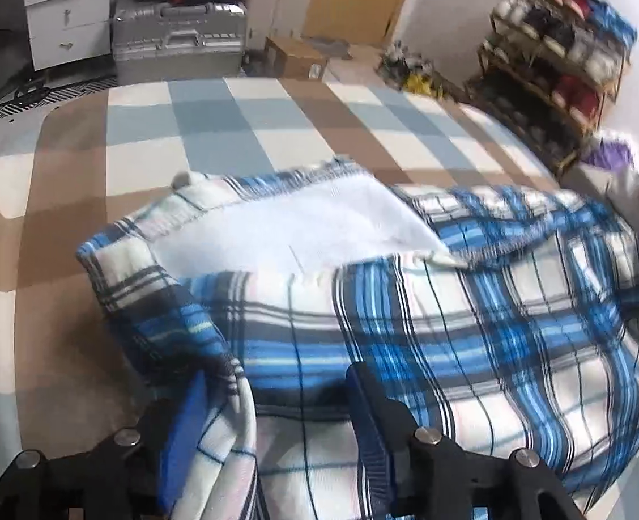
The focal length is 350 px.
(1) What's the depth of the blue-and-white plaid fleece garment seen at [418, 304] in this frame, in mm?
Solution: 173 mm
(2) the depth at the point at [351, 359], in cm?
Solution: 14.1 cm
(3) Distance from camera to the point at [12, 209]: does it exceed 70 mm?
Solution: yes
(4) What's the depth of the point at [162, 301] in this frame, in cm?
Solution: 10.4 cm
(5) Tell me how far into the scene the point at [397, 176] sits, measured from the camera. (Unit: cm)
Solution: 31.0 cm
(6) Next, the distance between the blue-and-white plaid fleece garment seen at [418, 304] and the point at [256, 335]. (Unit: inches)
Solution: 3.4 in
